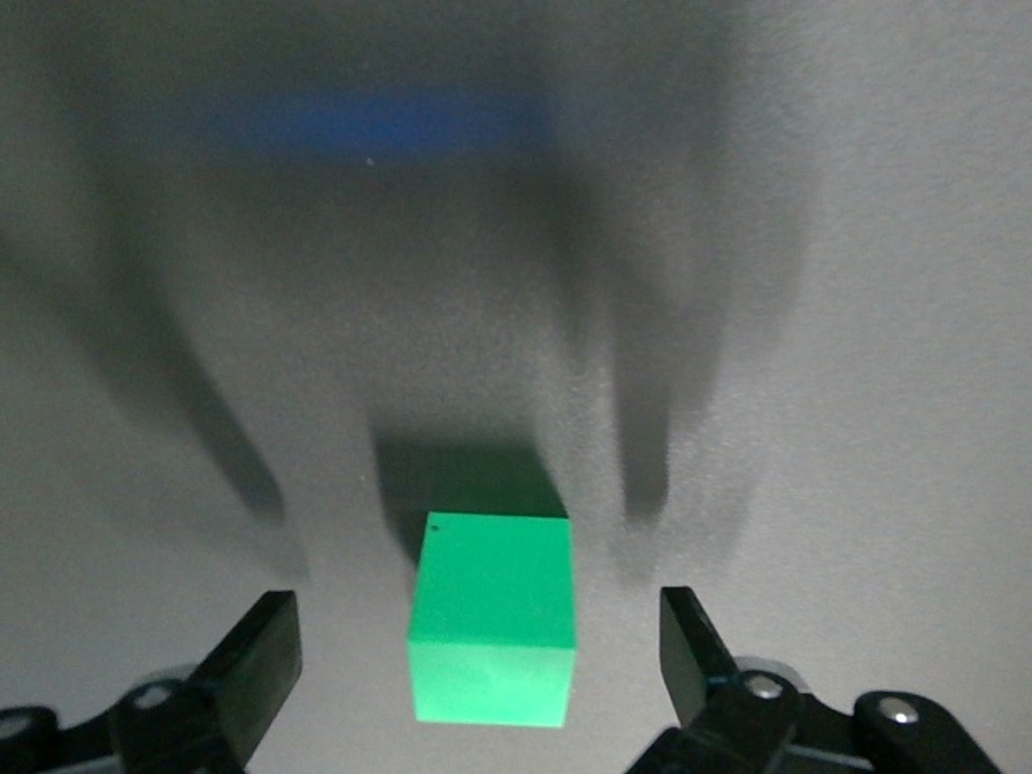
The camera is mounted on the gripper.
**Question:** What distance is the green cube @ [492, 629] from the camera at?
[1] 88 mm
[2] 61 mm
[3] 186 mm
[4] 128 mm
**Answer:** 4

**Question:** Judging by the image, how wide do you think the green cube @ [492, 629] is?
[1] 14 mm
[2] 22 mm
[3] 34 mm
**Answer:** 3

